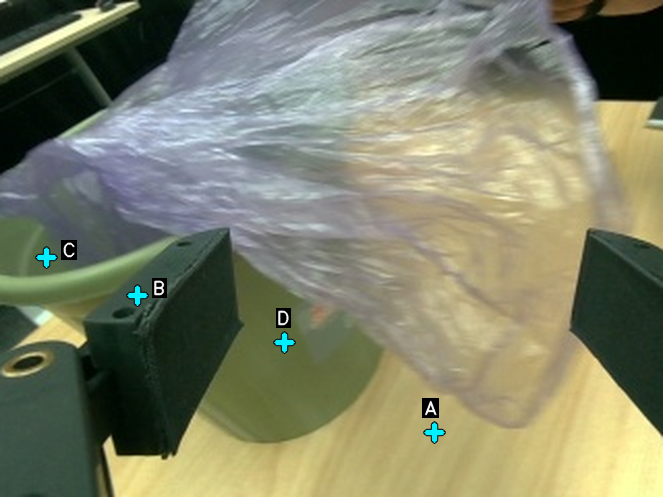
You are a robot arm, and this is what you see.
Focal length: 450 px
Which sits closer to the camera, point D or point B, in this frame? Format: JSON {"answer": "point B"}
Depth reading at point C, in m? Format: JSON {"answer_m": 0.281}
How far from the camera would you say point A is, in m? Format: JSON {"answer_m": 0.289}
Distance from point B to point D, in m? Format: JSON {"answer_m": 0.183}
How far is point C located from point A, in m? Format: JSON {"answer_m": 0.262}
